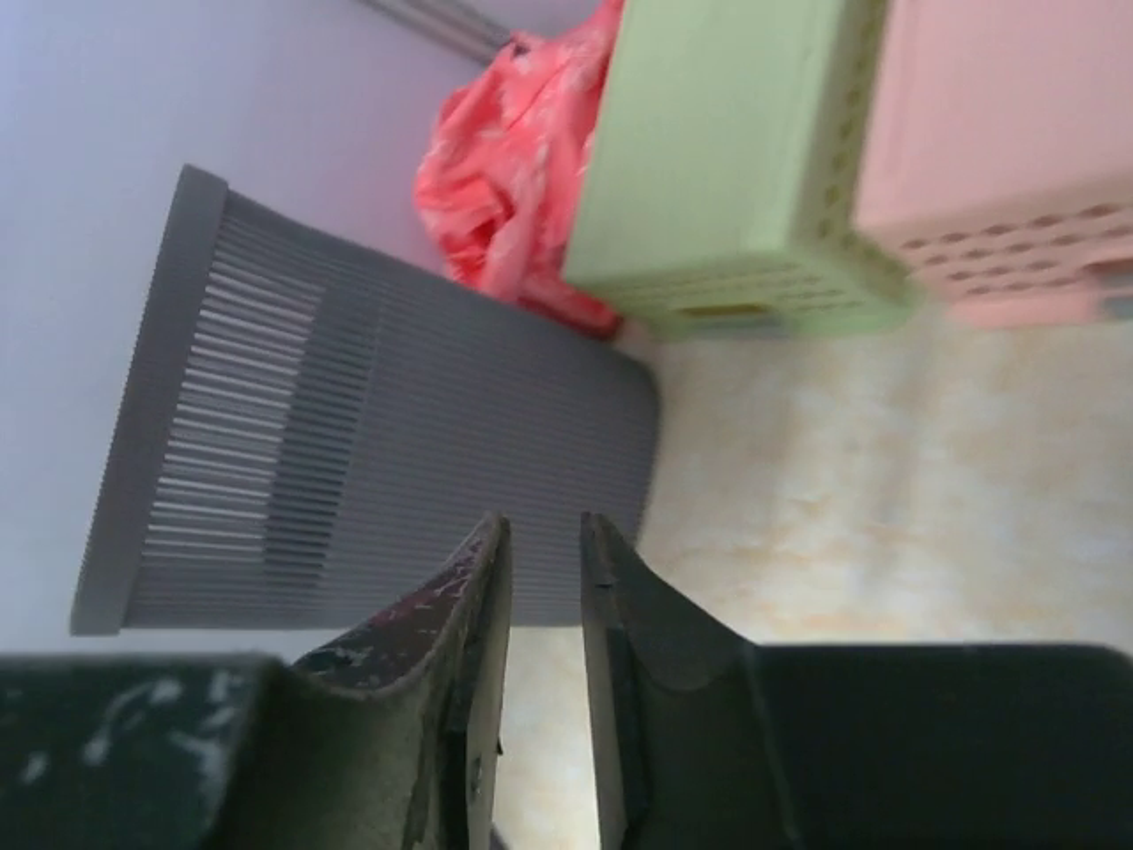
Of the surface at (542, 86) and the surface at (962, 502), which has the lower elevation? the surface at (962, 502)
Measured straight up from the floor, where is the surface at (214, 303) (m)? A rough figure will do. about 0.27 m
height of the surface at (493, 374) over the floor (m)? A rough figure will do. about 0.13 m
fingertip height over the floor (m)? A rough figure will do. about 0.21 m
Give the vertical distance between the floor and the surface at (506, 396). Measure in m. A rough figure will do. about 0.11 m
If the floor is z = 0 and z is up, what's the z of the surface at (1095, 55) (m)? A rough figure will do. about 0.08 m
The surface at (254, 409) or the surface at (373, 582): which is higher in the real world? the surface at (254, 409)
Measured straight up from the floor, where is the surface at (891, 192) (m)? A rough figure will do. about 0.08 m
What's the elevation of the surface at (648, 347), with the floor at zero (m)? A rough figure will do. about 0.00 m
